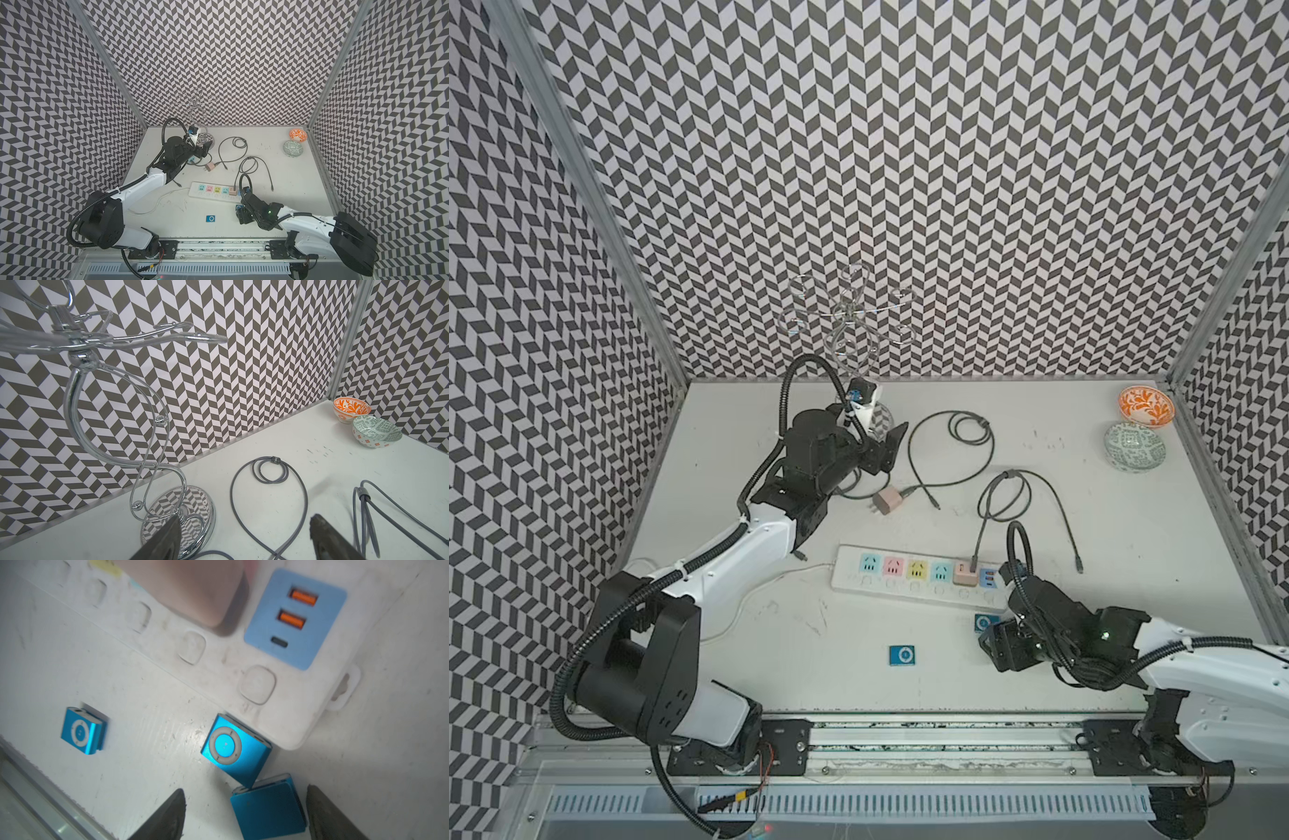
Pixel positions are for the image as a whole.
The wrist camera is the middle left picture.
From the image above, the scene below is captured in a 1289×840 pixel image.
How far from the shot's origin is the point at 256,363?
0.438 m

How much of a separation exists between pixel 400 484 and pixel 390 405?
0.312 m

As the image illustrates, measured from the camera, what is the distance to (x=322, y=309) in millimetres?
468

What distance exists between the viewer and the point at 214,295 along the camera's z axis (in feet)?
1.019

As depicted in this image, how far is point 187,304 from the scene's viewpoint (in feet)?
0.967

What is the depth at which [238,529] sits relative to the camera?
322mm

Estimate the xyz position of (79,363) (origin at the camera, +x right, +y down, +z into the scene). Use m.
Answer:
(-0.135, -0.054, 0.134)

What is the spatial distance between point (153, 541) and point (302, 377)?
2.011 feet

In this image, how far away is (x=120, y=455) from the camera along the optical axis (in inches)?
14.27

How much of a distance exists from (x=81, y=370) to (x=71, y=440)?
0.255 metres

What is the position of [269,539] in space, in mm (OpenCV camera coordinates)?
(59, 199, 306)

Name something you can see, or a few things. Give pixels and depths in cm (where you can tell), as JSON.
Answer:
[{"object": "chrome stand", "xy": [199, 505], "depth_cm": 33.8}, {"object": "green bowl", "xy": [376, 432], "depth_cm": 48.2}, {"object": "coiled grey cable", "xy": [269, 471]}, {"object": "orange bowl", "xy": [352, 407], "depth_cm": 56.3}]

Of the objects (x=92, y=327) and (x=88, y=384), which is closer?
(x=92, y=327)

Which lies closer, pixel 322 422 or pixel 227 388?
pixel 227 388

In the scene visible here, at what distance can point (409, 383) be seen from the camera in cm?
50.2

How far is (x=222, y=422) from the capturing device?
475 mm

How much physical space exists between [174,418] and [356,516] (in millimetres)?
450

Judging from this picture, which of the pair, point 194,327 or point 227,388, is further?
point 227,388
